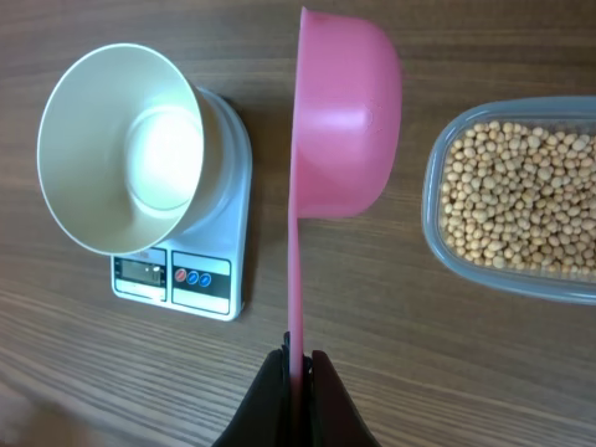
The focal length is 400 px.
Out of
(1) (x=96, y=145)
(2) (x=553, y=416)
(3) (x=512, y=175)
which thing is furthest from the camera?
(1) (x=96, y=145)

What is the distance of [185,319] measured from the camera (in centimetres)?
41.6

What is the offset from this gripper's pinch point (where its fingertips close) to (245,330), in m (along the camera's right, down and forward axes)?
(-0.051, 0.070, 0.298)

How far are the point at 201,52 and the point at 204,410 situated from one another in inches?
14.34

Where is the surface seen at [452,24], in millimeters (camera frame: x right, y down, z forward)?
(127, -163, 327)

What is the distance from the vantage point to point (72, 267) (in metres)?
0.468

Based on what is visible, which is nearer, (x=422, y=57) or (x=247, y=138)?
(x=422, y=57)

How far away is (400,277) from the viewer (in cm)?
34.3

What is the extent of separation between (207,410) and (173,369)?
56mm

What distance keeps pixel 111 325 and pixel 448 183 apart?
15.23 inches

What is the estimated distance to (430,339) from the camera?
33.5 cm

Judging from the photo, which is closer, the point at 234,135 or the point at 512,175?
the point at 512,175

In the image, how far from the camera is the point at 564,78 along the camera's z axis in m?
0.300

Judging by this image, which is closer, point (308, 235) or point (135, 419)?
point (308, 235)

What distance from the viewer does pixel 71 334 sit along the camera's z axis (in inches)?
18.55

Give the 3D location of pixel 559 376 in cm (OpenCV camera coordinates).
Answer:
(19.9, 11.7, 30.3)

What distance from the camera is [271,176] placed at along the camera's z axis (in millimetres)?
382

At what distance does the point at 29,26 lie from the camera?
1.610 feet

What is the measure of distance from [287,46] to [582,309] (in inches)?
12.96

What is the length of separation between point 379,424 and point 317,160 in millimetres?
319

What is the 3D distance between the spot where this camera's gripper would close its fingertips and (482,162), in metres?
0.220

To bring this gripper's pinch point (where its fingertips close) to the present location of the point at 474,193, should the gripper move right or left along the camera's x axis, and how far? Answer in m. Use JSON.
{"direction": "right", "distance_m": 0.115}

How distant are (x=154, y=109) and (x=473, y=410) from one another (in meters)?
0.379

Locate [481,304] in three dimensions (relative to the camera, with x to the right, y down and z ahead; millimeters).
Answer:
(147, 65, 321)

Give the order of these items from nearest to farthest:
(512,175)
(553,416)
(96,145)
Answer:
(512,175), (553,416), (96,145)

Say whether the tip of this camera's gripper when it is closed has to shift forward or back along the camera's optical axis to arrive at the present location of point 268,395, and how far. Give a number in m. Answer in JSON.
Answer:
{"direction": "back", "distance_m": 0.025}

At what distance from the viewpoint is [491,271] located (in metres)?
0.255
